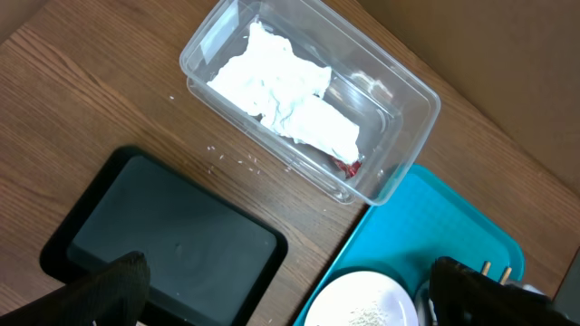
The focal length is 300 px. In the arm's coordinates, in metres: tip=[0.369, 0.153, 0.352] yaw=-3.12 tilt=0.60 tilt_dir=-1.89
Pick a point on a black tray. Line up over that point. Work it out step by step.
Black tray: at (143, 211)
Where the gripper would land: (238, 209)
Offset right in the image ~ -0.132 m
Offset up in the image ~ -0.003 m
Image right, in the arm's axes = (cos(yaw), sin(yaw)) = (cos(-3.12), sin(-3.12)) = (-1.000, -0.022)
Image up, in the arm's axes = (-sin(yaw), cos(yaw)) = (0.022, -1.000)
Move = offset right * image right + offset up * image up = -0.132 * (-1.000, -0.022) + (-0.003) * (0.022, -1.000) = (0.132, 0.006) m
Goal = tip + move = (0.369, 0.153) + (0.132, 0.006) = (0.501, 0.159) m
Length of the move = sqrt(0.132**2 + 0.006**2) = 0.132 m
Lined up before the move (within 0.02 m)? 0.132 >= 0.02, so no
